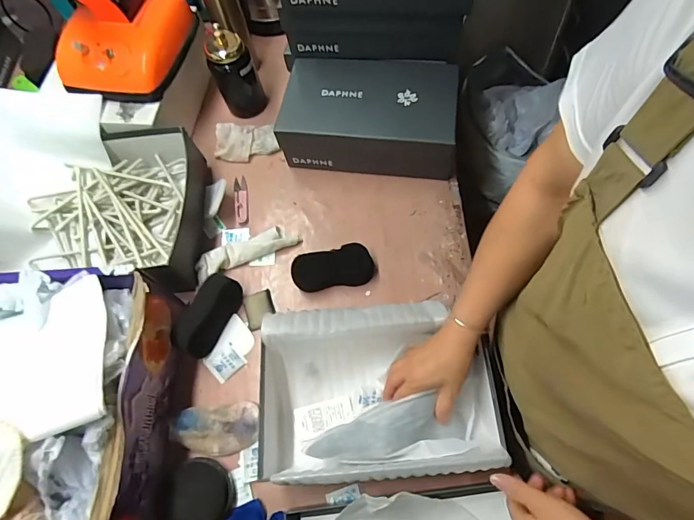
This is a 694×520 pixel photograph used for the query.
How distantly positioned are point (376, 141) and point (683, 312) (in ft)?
1.71

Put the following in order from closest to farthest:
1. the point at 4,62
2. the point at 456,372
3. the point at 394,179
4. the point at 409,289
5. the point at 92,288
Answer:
the point at 456,372, the point at 92,288, the point at 409,289, the point at 394,179, the point at 4,62

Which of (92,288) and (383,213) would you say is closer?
(92,288)

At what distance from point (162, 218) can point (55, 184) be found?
17.2cm

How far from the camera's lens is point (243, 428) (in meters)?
0.58

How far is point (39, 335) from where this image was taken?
0.52 meters

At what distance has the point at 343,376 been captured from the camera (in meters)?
0.59

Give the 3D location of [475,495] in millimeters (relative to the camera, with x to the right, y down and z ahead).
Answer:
(169, 310, 516)

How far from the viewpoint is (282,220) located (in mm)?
728

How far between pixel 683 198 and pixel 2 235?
82.2 cm

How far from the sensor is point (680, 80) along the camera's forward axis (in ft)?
0.64

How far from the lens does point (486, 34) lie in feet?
3.12

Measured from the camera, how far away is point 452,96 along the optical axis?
2.181ft

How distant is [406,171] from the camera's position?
0.72m

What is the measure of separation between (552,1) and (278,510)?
1175mm

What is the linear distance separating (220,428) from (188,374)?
0.324ft

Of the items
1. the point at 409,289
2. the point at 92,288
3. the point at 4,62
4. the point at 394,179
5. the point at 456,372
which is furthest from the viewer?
the point at 4,62

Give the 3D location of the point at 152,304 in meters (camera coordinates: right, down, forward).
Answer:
(-0.266, 0.063, 0.580)

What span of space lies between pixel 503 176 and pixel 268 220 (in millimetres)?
503

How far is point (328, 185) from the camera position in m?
0.76

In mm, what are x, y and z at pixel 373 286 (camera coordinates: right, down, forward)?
(45, 44, 660)

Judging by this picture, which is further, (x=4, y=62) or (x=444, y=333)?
(x=4, y=62)

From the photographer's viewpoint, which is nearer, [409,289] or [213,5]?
[409,289]
